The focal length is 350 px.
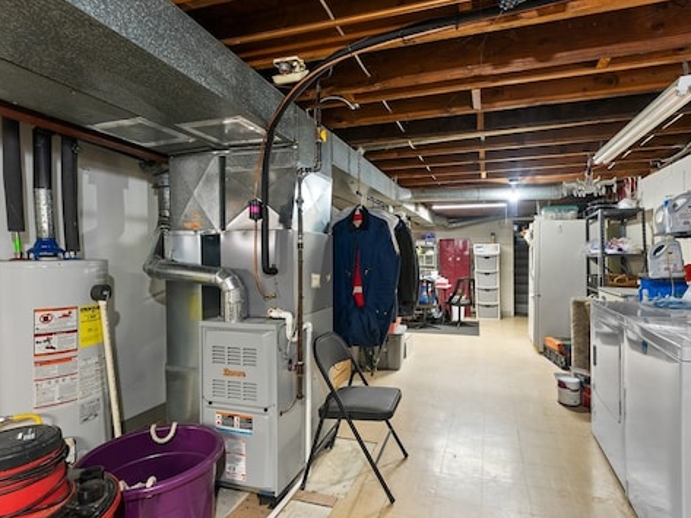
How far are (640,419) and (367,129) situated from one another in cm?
296

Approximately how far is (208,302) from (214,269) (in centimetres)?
43

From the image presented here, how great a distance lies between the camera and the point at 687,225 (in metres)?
2.61

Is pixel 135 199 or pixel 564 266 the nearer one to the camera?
pixel 135 199

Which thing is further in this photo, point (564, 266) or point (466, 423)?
point (564, 266)

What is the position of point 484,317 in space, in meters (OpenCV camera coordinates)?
(3.16, 1.32, 7.65)

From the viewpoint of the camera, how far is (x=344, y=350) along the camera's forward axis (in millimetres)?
2411

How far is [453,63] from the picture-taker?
204 centimetres

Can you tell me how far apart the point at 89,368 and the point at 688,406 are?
2735 millimetres

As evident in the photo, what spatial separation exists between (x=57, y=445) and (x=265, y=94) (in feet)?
6.08

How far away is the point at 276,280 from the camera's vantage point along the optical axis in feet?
7.46

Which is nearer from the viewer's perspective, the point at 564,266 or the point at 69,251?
the point at 69,251

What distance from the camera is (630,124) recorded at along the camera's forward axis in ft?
7.57

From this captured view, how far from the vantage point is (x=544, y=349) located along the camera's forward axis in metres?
4.70

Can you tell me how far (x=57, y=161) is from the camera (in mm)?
2381

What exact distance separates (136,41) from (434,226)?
7932 mm

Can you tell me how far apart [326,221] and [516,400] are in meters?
2.44

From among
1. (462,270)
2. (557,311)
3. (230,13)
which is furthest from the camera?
(462,270)

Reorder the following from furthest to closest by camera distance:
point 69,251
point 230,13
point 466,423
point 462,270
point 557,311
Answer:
point 462,270, point 557,311, point 466,423, point 69,251, point 230,13

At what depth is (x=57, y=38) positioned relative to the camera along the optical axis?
1.34 metres

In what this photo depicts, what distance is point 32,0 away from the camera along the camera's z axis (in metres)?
1.15

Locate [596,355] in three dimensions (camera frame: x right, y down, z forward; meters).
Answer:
(1.81, 0.69, 2.34)

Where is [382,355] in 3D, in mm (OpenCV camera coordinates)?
(479, 1193, 4309)
